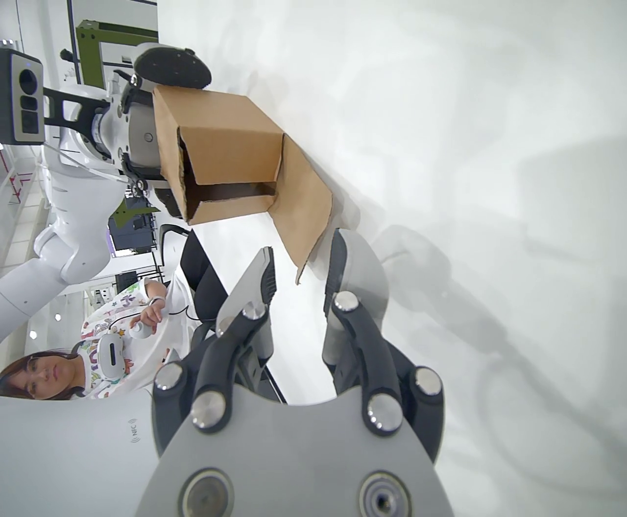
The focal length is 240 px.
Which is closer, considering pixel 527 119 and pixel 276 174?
pixel 527 119

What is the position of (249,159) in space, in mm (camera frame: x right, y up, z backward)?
(-47, 65, -180)

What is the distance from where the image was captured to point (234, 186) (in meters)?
0.197

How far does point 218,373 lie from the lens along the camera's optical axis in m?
0.063

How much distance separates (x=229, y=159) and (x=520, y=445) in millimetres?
232

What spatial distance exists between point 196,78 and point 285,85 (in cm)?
8.2

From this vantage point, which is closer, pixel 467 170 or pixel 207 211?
pixel 467 170

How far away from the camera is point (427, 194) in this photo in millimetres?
105

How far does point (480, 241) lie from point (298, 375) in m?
0.254

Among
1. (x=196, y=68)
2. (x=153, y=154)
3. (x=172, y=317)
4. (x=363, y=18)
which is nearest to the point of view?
(x=363, y=18)

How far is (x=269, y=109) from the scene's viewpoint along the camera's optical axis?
19.6 cm

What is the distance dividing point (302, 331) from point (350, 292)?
0.557 ft

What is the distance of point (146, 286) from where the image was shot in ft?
3.013

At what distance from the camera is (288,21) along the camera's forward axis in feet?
0.501

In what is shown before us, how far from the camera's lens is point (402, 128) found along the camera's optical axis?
0.108 meters

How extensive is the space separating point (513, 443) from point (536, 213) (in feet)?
0.344

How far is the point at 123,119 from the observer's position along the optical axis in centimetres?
20.0

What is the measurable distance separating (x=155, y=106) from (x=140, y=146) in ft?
0.133

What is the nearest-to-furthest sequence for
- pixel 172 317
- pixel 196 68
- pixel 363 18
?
pixel 363 18 → pixel 196 68 → pixel 172 317

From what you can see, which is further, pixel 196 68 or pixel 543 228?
pixel 196 68

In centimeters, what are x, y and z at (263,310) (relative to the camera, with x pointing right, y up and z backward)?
(-1.7, -2.4, -8.5)

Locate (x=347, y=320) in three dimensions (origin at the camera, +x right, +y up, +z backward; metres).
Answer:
(0.012, -0.026, -0.077)

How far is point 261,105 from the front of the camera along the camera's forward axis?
0.670 ft
